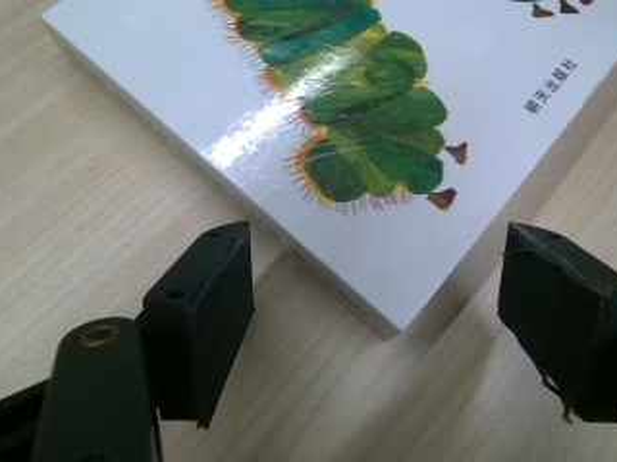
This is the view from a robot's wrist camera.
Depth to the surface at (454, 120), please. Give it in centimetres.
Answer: Approximately 10.7 cm.
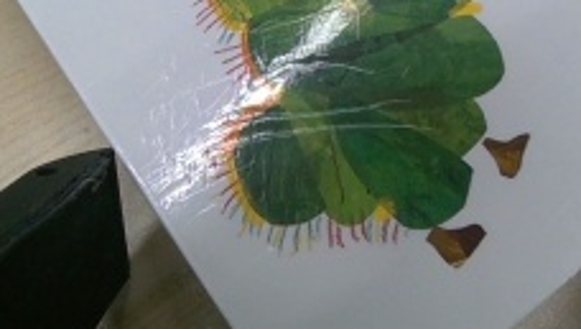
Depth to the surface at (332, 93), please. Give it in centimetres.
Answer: Approximately 8.6 cm.
